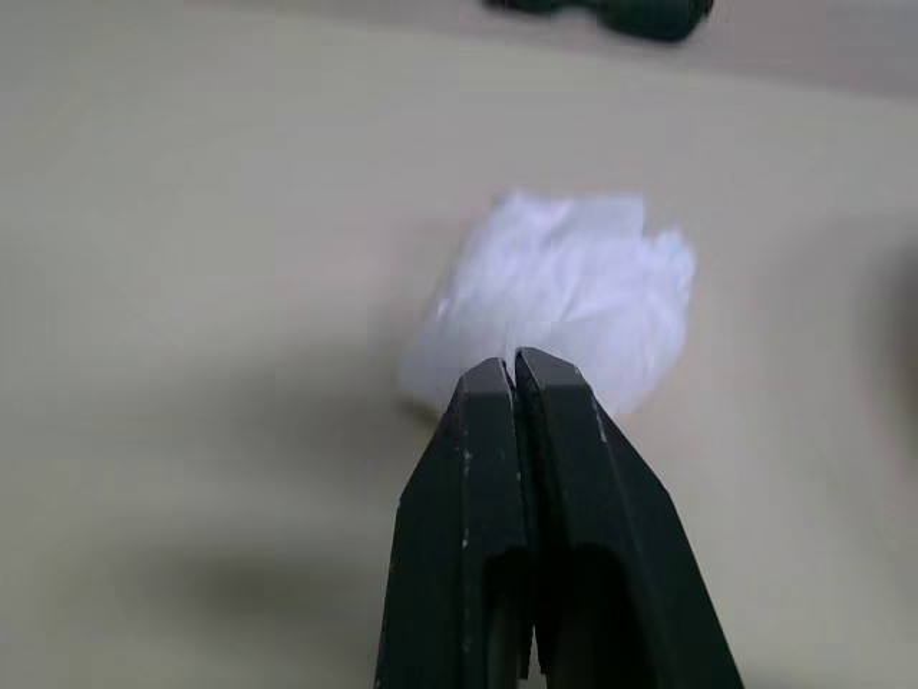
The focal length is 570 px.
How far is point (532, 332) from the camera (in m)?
0.119
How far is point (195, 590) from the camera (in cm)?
9.5
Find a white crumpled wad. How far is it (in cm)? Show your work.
Location: (554, 294)
Edge pixels: (433, 300), (687, 310)
Span in pixels = sqrt((687 - 433)^2 + (310 - 300)^2) = 254 px
True span ≈ 5.6 cm
Depth = focal length * true span / span in pixels = 570 * 5.6 / 254 = 12.6 cm
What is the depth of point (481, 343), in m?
0.118
